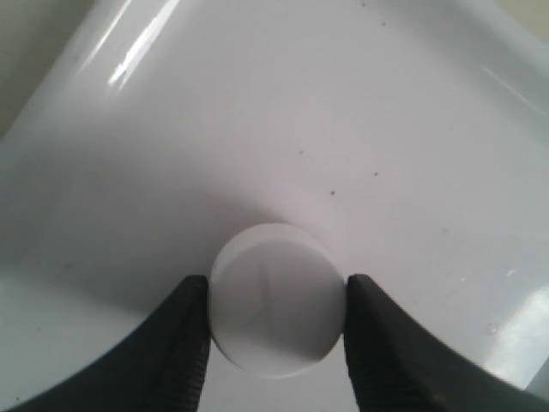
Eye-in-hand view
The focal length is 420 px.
Relative to point (401, 383), how far back does point (192, 77) sit? Roughly is fine. Write numbers in words. Five centimetres
Is point (45, 44) out past 20 centimetres from the camera? No
Distance from camera to point (421, 45): does it exceed 30 centimetres? No
Find the distance between point (200, 349) and the camera. Roughly is fine. Write numbers in words. Ten centimetres
